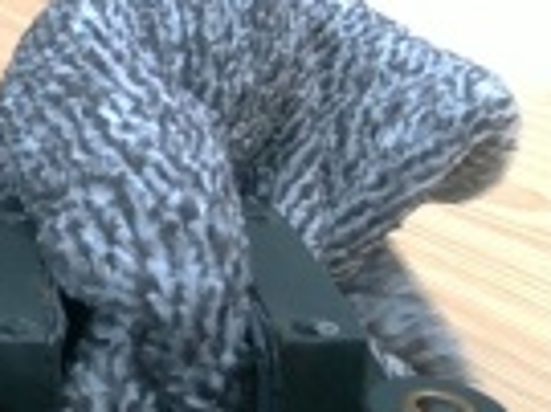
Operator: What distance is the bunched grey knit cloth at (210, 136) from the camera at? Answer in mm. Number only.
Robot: 89
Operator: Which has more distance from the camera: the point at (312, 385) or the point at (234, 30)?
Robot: point at (234, 30)
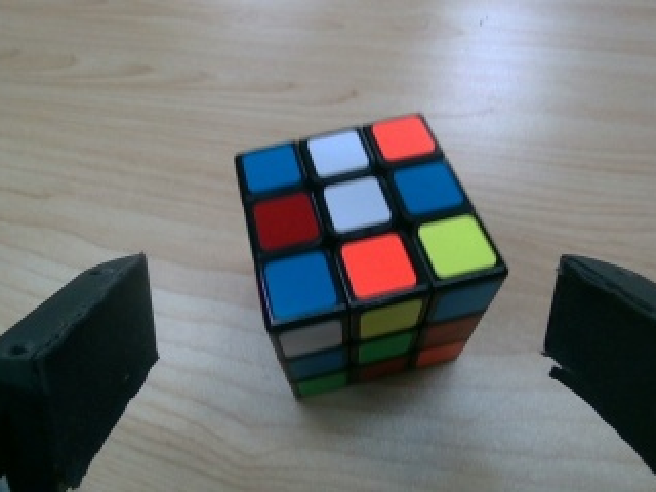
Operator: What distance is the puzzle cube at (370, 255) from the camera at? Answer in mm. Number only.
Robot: 104
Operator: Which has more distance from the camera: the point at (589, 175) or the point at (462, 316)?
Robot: point at (589, 175)
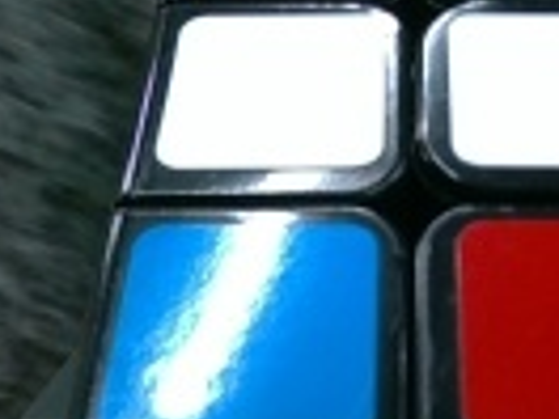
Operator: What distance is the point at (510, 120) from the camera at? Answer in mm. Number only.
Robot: 71
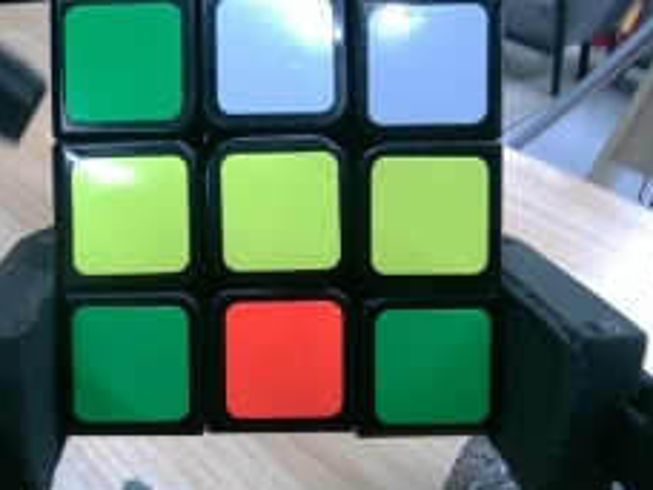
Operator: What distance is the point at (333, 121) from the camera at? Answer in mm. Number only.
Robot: 75
